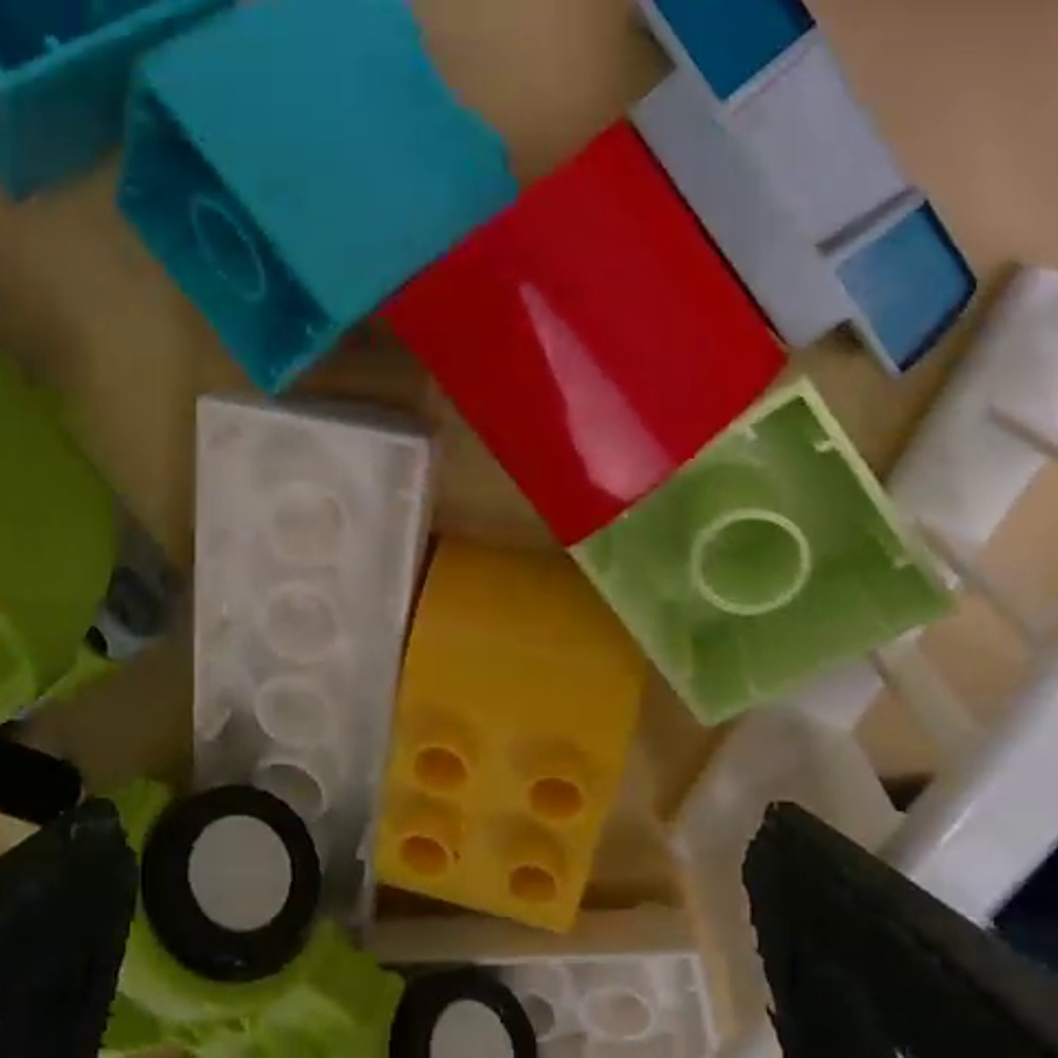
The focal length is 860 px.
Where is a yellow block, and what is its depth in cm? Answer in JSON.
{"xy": [514, 728], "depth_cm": 11.8}
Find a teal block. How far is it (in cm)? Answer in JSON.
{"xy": [311, 175], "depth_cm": 8.8}
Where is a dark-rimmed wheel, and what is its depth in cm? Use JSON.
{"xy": [228, 882], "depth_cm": 12.7}
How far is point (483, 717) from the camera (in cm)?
11.9
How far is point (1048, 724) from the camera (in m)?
0.080
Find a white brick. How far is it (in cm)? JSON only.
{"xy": [303, 596], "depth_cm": 12.4}
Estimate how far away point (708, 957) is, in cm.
13.6
